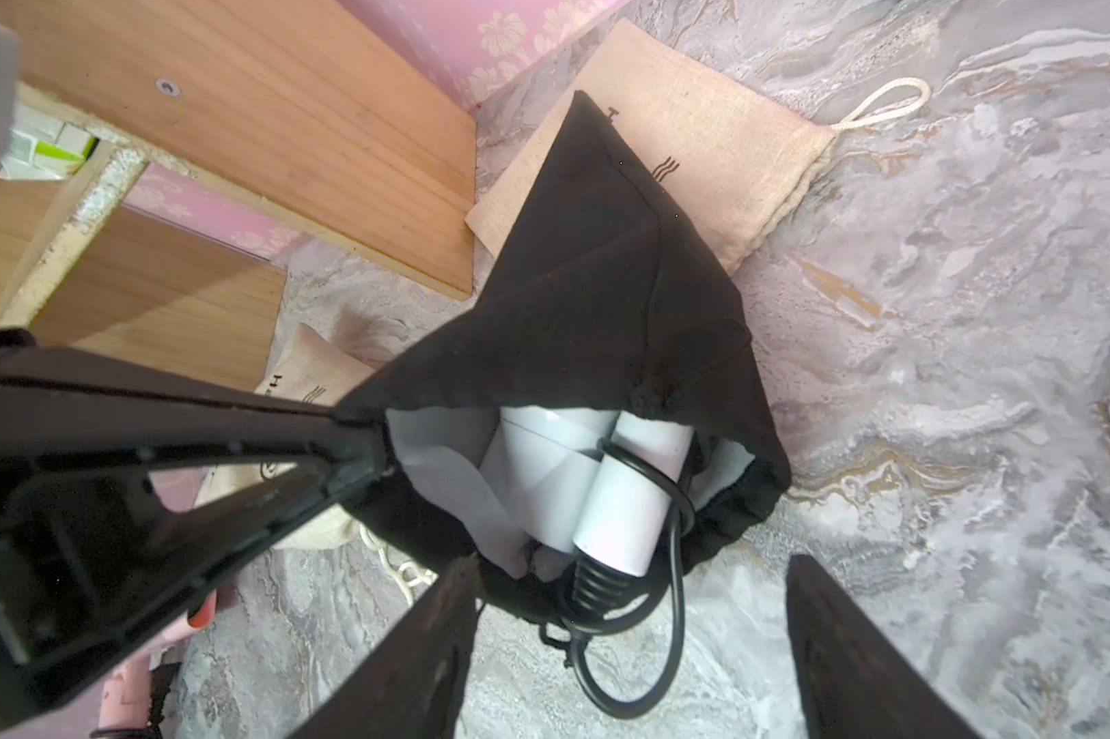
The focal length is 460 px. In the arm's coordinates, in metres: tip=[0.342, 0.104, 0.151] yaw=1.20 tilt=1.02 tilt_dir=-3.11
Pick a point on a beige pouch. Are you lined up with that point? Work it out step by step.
Beige pouch: at (731, 151)
Spot straight below the gripper: (797, 568)
Error right in the image ≈ -0.007 m
Error up in the image ≈ 0.218 m
Image right, in the arm's axes = (cos(yaw), sin(yaw)) = (cos(1.20), sin(1.20)) = (0.362, 0.932)
Image up, in the arm's axes = (-sin(yaw), cos(yaw)) = (-0.932, 0.362)
Move = error right × image right + error up × image up = -0.007 × (0.362, 0.932) + 0.218 × (-0.932, 0.362) = (-0.206, 0.072) m
New position = tip + move = (0.342, 0.104) + (-0.206, 0.072) = (0.136, 0.176) m
Length of the move = √((-0.206)² + 0.072²) = 0.218 m
Lined up (within 0.02 m)? 0.218 ≥ 0.02, so no
